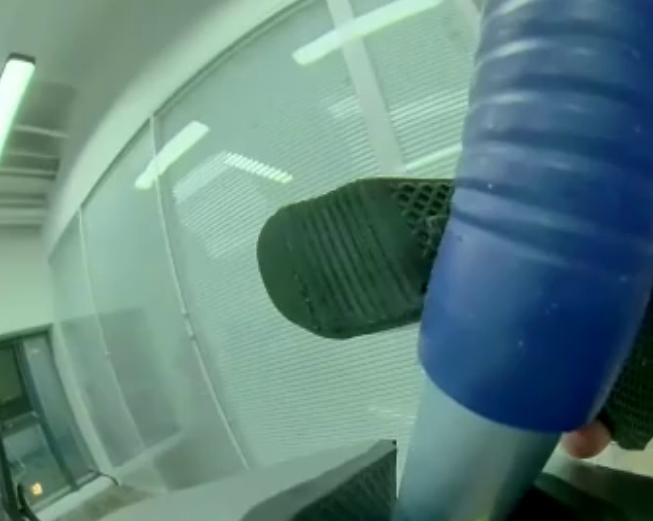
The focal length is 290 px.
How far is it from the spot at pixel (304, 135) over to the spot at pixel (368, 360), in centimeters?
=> 92.0
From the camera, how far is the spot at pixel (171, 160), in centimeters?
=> 162.3
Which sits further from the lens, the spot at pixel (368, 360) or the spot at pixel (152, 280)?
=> spot at pixel (152, 280)
